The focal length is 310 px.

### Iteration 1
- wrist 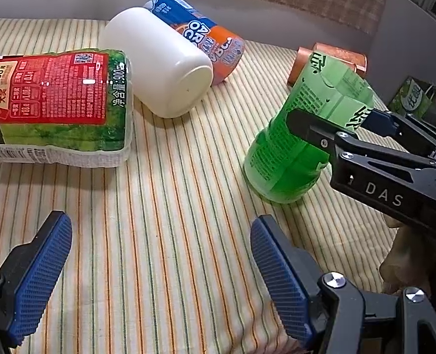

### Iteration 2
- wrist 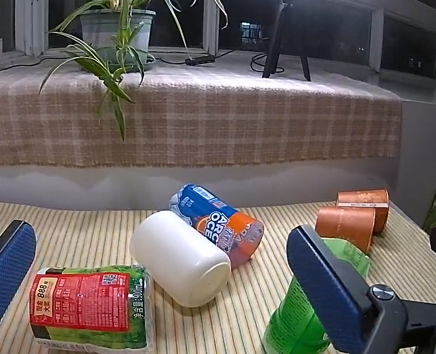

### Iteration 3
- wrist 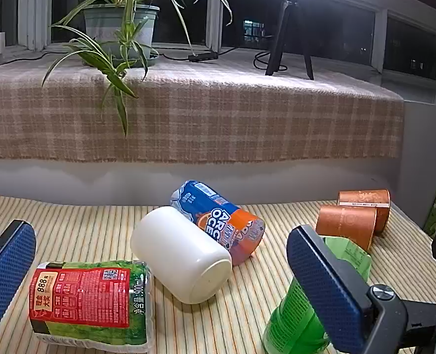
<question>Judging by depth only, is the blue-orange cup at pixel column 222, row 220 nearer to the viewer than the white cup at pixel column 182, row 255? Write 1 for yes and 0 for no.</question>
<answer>0</answer>
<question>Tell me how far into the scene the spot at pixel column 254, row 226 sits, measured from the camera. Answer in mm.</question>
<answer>approximately 353 millimeters</answer>
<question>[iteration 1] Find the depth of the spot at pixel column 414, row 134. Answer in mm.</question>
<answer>approximately 190 millimeters</answer>
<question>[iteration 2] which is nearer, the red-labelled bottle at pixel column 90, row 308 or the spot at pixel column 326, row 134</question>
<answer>the red-labelled bottle at pixel column 90, row 308</answer>
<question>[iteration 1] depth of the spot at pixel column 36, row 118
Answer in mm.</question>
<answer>approximately 151 millimeters</answer>
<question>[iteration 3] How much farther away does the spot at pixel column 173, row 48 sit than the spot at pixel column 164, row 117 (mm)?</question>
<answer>approximately 644 millimeters</answer>
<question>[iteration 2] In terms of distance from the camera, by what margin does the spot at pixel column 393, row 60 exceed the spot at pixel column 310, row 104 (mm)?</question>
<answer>approximately 892 millimeters</answer>
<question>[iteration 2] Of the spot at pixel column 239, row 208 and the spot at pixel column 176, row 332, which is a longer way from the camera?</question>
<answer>the spot at pixel column 239, row 208</answer>
